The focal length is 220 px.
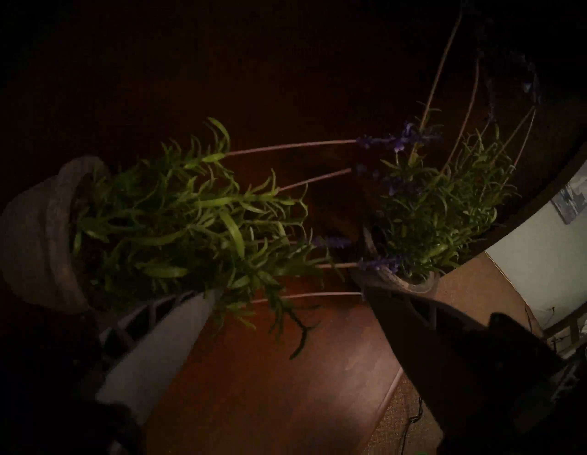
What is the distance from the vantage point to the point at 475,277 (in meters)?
2.005

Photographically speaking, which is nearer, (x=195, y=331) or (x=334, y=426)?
(x=195, y=331)

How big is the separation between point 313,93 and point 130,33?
202mm

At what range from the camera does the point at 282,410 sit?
0.148 meters

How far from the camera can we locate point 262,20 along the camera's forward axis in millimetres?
140

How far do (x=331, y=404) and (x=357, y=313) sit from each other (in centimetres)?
9.1

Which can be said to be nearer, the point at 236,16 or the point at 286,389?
the point at 236,16

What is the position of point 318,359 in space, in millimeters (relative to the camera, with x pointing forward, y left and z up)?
(183, -21, -114)

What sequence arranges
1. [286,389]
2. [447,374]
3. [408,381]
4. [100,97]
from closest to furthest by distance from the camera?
[447,374], [100,97], [286,389], [408,381]

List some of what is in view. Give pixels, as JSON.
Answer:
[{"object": "grey pot", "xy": [37, 235]}, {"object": "green foliage", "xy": [190, 228]}]

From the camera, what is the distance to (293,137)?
11.72 inches

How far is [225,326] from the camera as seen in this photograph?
16.9 cm

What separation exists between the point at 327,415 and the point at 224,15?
0.976ft

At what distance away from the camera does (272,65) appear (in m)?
0.182

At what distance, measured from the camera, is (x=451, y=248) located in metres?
0.172

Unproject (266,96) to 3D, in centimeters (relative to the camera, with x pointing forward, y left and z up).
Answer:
(20.7, 2.6, 12.7)

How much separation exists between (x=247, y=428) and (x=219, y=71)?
0.258m

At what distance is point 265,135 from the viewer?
0.253m
